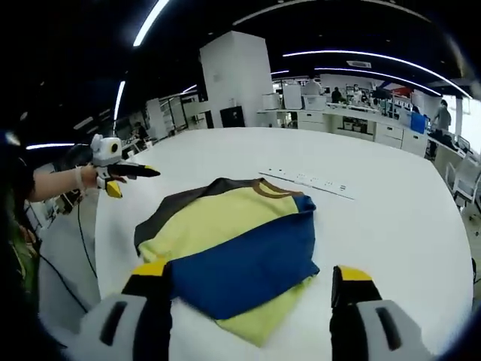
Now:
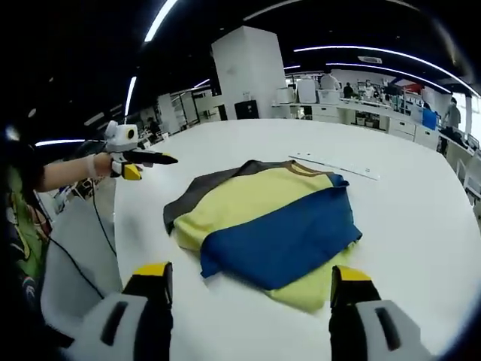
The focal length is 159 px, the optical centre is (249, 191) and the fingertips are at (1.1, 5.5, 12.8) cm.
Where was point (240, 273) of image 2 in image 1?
[193, 302]
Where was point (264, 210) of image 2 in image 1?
[223, 238]
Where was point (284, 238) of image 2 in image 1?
[237, 270]
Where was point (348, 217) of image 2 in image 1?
[308, 248]
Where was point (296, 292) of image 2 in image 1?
[243, 323]
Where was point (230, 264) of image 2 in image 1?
[185, 293]
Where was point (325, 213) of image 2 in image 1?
[285, 242]
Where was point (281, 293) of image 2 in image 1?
[229, 324]
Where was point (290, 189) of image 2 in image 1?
[253, 213]
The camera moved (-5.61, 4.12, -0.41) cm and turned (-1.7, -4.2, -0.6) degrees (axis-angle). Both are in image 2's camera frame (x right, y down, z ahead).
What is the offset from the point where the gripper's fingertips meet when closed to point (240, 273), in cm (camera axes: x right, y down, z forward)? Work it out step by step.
Same point in image 1: (193, 302)
Lens distortion: too large to triangulate
Depth ≈ 18.7 cm
Right of the camera ≈ -1.1 cm
Down from the camera ≈ 10.6 cm
From the fingertips = (right, down, depth) − fingertips = (-1.1, 10.6, 18.7) − (1.1, 5.5, 12.8) = (-2.2, 5.1, 5.9) cm
Would the fingertips close on that exact spot? no
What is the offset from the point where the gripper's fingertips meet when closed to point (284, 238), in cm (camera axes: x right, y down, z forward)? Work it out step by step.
Same point in image 1: (237, 270)
Lens distortion: too large to triangulate
Depth ≈ 21.7 cm
Right of the camera ≈ 5.0 cm
Down from the camera ≈ 6.7 cm
From the fingertips = (right, down, depth) − fingertips = (5.0, 6.7, 21.7) − (1.1, 5.5, 12.8) = (3.9, 1.2, 8.9) cm
Would the fingertips close on that exact spot? no
